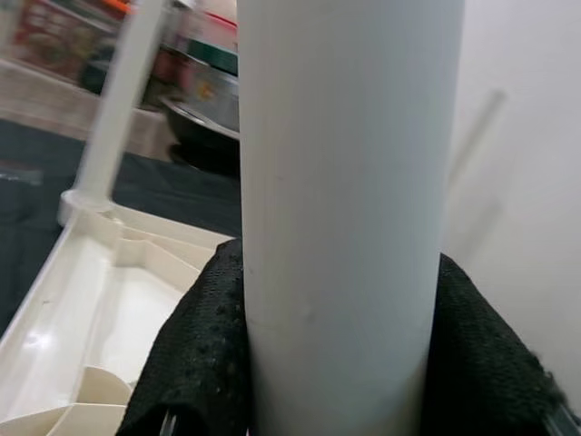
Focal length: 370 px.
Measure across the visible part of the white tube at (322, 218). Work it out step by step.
True size ≈ 3.2 cm
Edge pixels: (243, 218), (440, 218)
Size in pixels = 440 - 243 = 197 px
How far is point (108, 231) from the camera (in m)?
0.39
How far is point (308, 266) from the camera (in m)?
0.06
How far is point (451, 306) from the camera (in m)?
0.06
